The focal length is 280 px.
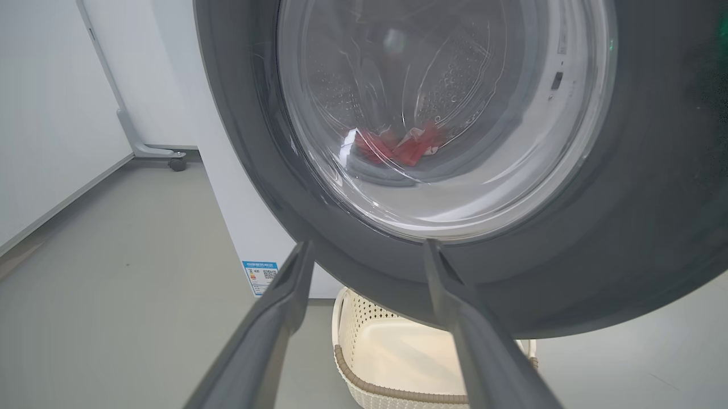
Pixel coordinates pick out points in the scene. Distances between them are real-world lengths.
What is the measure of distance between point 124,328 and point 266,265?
0.814 ft

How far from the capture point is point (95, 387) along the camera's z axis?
0.38 metres

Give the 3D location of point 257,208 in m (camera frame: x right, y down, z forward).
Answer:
(-0.176, -0.016, 0.452)

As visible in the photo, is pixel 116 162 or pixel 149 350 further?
pixel 116 162

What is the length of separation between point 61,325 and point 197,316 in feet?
0.67

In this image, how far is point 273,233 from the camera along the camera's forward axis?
481mm

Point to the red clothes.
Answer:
[397,148]

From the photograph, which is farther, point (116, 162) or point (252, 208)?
point (116, 162)

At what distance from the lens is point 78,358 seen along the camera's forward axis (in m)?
0.40

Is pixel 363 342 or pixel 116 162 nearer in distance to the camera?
pixel 363 342

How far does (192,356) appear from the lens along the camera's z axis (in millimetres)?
444

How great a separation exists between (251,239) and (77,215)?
46.2 cm

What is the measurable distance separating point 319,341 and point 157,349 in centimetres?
26.5

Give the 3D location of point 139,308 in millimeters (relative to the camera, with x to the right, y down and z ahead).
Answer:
(-401, 161, 476)

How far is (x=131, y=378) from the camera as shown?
0.40 meters

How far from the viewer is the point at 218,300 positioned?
525 mm

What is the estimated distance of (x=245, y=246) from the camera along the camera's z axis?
49.6cm

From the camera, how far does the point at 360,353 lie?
1.643ft
